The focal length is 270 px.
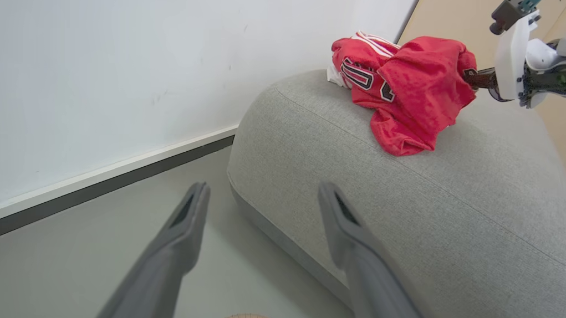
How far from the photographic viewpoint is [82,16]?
14.21 inches

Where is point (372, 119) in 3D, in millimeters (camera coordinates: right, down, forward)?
(131, -58, 413)

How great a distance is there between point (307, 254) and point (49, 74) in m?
0.505

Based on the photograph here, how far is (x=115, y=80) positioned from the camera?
0.450m

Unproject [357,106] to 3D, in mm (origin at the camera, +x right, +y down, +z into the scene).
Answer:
(117, -82, 438)

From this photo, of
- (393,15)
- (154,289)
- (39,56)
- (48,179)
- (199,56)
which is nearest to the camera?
(154,289)

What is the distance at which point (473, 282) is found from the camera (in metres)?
0.335

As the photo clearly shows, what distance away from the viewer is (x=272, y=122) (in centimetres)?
45.3

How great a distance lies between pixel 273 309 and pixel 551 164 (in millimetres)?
516

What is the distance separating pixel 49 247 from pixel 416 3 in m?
1.779

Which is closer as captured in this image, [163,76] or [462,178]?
[462,178]

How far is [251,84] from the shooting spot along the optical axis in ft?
2.528

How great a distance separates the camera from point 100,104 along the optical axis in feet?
1.473

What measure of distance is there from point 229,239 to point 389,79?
42.8 centimetres

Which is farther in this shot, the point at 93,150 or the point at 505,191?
the point at 93,150

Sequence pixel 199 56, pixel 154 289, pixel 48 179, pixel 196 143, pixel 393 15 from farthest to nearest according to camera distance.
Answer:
pixel 393 15 > pixel 196 143 > pixel 199 56 > pixel 48 179 > pixel 154 289

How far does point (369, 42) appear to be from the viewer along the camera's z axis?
442 mm

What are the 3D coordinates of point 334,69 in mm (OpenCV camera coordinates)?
(85, -150, 467)

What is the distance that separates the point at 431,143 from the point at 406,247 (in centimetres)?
14.4

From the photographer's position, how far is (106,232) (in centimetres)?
48.4

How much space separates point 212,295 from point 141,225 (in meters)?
0.208

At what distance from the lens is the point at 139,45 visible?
45.5 centimetres

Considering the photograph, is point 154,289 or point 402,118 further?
point 402,118
